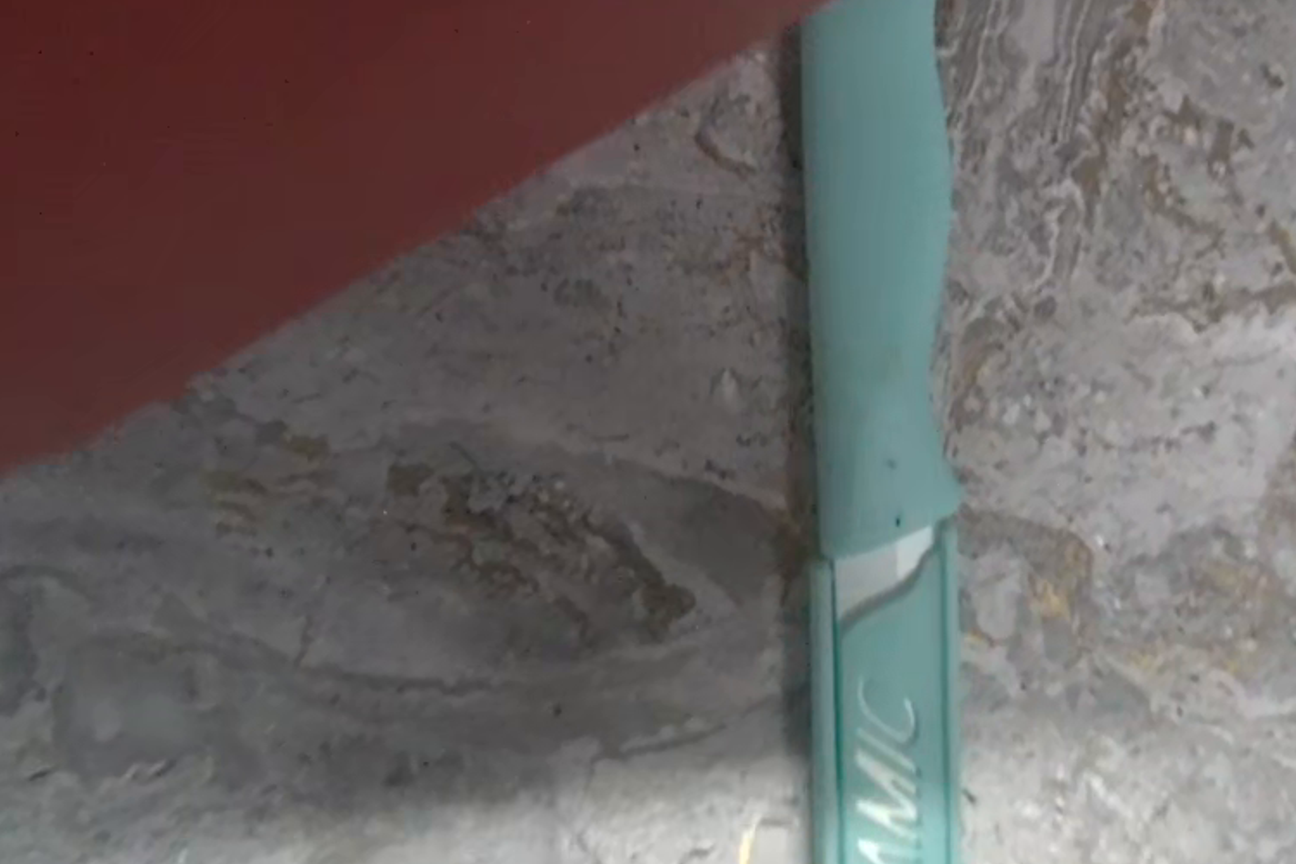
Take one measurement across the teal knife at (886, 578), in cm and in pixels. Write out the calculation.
Physical size ≈ 1.8 cm
Edges: (810, 580), (954, 577)
Apparent size = √((954 − 810)² + (580 − 577)²) = 144 px
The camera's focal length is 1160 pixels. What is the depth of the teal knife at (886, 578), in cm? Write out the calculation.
Distance from the camera = focal length × physical size ÷ apparent size = 1160 × 1.8 ÷ 144 = 14.5 cm
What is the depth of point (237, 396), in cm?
14.2
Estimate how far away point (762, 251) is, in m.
0.150
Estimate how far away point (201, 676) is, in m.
0.143
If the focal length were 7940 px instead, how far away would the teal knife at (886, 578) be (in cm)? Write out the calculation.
Distance from the camera = focal length × physical size ÷ apparent size = 7940 × 1.8 ÷ 144 = 99.2 cm
